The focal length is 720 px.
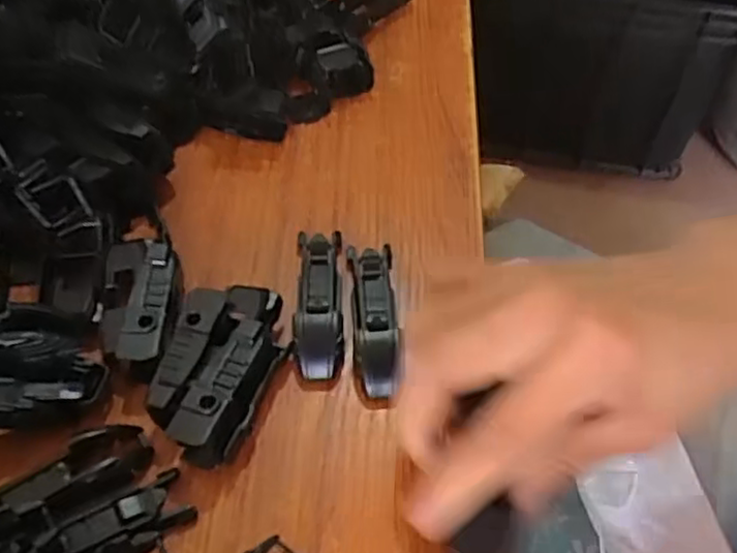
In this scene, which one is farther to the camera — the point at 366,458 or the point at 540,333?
the point at 366,458

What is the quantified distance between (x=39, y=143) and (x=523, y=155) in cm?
95.8

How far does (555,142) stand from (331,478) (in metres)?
1.001

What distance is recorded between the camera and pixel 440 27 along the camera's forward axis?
0.418 m

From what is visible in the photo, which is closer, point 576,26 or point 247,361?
point 247,361

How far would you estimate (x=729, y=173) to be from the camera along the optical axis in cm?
113.0

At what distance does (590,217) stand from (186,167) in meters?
0.940

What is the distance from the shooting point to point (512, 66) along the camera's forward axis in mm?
1049

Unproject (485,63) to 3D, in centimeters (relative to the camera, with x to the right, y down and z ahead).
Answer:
(16.8, -30.5, 104.9)

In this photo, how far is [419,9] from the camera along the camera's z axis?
423mm

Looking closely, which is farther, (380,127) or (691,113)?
(691,113)

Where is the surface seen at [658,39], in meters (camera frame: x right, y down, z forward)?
(0.392, -0.319, 0.984)

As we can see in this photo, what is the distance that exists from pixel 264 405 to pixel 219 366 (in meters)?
0.029

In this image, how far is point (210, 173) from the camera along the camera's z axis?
13.67 inches

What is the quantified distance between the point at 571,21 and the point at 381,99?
2.280 ft

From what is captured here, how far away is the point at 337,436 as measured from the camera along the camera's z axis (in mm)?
270

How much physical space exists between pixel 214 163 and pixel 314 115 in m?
0.059

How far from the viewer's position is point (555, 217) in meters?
1.175

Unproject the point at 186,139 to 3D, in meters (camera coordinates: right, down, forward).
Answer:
(-0.089, -0.067, 0.358)

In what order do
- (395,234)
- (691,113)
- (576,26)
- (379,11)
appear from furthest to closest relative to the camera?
(691,113) > (576,26) > (379,11) > (395,234)

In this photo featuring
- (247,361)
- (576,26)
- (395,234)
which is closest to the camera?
(247,361)

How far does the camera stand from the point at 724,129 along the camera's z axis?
1.098 metres

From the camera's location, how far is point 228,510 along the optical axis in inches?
9.95
